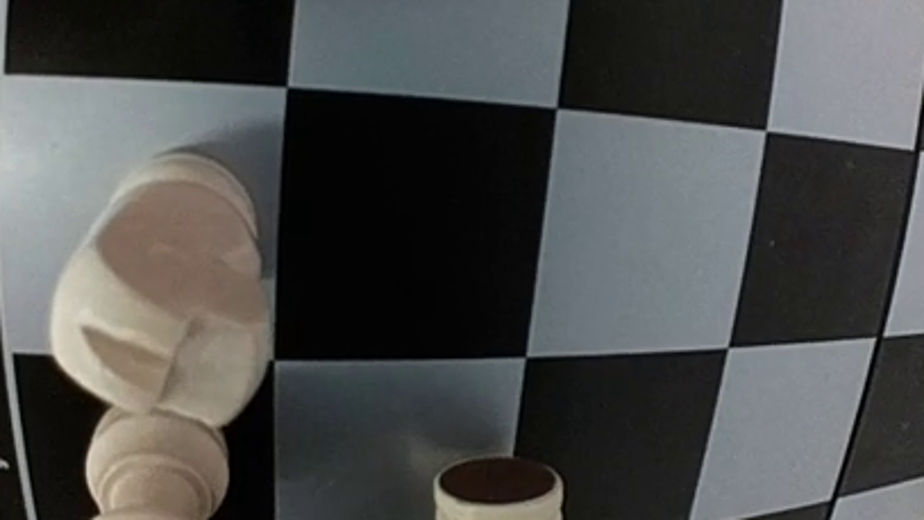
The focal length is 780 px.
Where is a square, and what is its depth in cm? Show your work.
Position in the image: (648, 212)
Opposite edges: (633, 351), (661, 121)
Span in the image = sqrt((661 - 633)^2 + (351 - 121)^2) = 232 px
Real span: about 3.1 cm
Distance = focal length * real span / span in the image = 780 * 3.1 / 232 = 10.4 cm
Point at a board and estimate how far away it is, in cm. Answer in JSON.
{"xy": [673, 144], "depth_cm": 9.8}
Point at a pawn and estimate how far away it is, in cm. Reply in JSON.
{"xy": [498, 502], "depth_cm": 8.6}
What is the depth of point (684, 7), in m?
0.095
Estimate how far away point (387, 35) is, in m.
0.084
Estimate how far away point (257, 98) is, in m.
0.081
